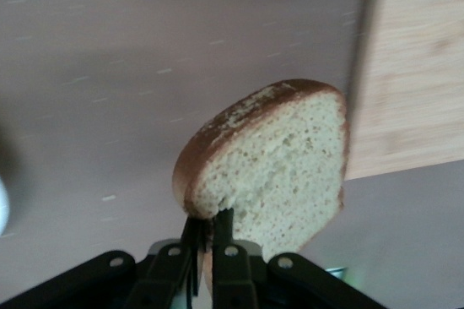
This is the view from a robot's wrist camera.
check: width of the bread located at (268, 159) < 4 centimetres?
no
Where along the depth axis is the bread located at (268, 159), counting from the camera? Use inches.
around 6.4 inches
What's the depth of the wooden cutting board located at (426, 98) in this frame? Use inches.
around 14.4 inches
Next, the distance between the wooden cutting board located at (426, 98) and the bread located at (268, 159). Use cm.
around 28.9 centimetres
